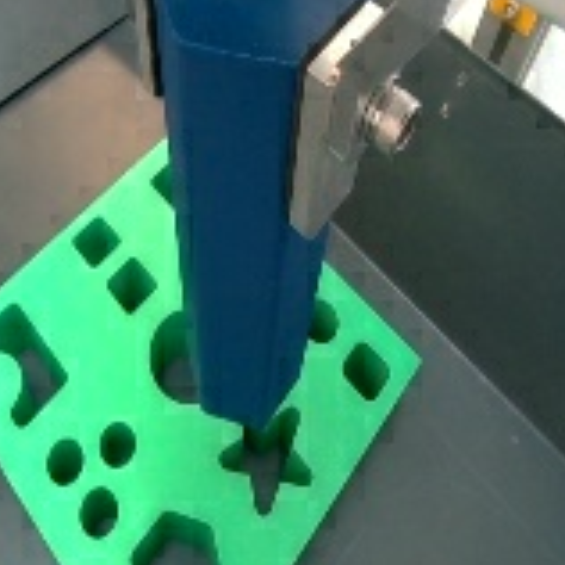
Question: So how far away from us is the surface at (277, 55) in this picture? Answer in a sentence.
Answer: The scene depth at the surface at (277, 55) is 111 millimetres.

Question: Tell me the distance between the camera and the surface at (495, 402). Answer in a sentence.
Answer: The picture puts the surface at (495, 402) at a depth of 445 millimetres.

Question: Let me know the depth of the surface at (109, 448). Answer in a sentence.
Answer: The range from the camera to the surface at (109, 448) is 351 millimetres.

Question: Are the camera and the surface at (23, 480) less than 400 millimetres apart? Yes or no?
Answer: yes

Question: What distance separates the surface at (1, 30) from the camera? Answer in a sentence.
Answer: The surface at (1, 30) appears at a camera distance of 481 millimetres.

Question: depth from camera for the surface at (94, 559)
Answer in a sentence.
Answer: Relative to the camera, the surface at (94, 559) sits at a depth of 306 millimetres.

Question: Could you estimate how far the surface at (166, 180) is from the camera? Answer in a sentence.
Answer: The picture puts the surface at (166, 180) at a depth of 435 millimetres.

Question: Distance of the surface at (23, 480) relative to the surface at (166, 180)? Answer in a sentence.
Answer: distance from the surface at (166, 180) to the surface at (23, 480) is roughly 200 millimetres

